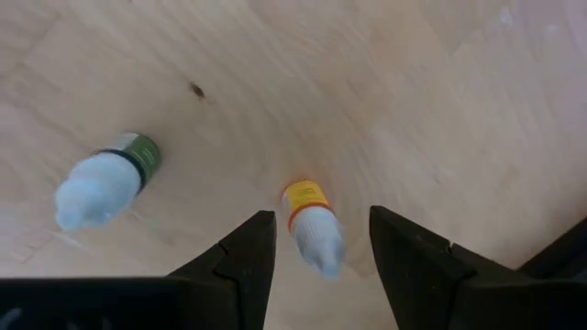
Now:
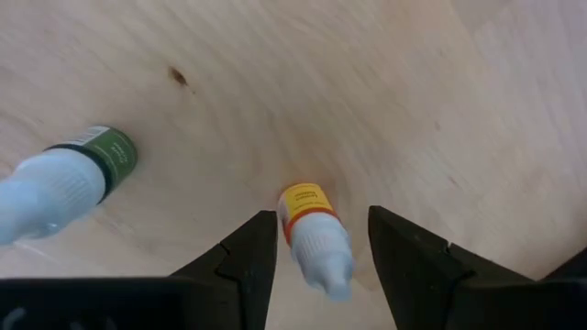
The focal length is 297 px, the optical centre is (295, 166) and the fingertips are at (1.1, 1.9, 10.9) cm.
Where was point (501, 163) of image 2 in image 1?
[479, 164]
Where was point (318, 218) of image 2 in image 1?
[315, 211]
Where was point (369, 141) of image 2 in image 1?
[361, 144]
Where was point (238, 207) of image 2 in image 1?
[246, 203]
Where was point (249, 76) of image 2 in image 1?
[256, 89]
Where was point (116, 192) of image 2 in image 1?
[145, 190]
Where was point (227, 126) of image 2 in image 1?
[238, 132]
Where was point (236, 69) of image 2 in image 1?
[245, 83]
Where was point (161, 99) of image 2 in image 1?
[183, 109]
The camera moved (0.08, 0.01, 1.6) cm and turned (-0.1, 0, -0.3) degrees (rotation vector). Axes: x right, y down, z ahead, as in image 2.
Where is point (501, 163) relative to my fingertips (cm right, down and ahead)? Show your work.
In image 1: (479, 164)
Lens distortion: small
Corrected for the turn = (479, 164) rotated by (0.1, 0, 0.3) degrees = (479, 164)
Parallax in x = 479 - 501 = -22 px
Pixels from centre = 479 - 295 = 184 px
Depth = (focal length · move right - pixels from centre · move ahead) / parallax = (297 · 0.08 - 184 · 1.6) / (-22) = (23.76 - 294.4) / (-22) = -270.64 / (-22) = 12.3 cm
Right of the camera = (x - centre x) · depth / focal length = (501 - 295) · 12.3 / 297 = 8.5 cm
Down from the camera = (y - centre y) · depth / focal length = (163 - 166) · 12.3 / 297 = -0.1 cm
From the fingertips = (right, down, depth) - fingertips = (8.5, -0.1, 12.3) - (1.1, 1.9, 10.9) = (7.4, -2.0, 1.4) cm
Would closing now pinch that exact spot? no
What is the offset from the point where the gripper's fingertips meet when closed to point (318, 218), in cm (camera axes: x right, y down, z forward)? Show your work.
In image 1: (315, 211)
Lens distortion: small
Corrected for the turn = (315, 211) rotated by (0.1, 0, 0.3) degrees = (315, 211)
Parallax in y = 211 - 218 = -7 px, too small to triangulate
Depth by eye ≈ 8.7 cm
Right of the camera = (x - centre x) · depth / focal length = (318 - 295) · 8.7 / 297 = 0.7 cm
Down from the camera = (y - centre y) · depth / focal length = (218 - 166) · 8.7 / 297 = 1.5 cm
From the fingertips = (right, down, depth) - fingertips = (0.7, 1.5, 8.7) - (1.1, 1.9, 10.9) = (-0.4, -0.4, -2.2) cm
Would closing now pinch that exact spot? maybe
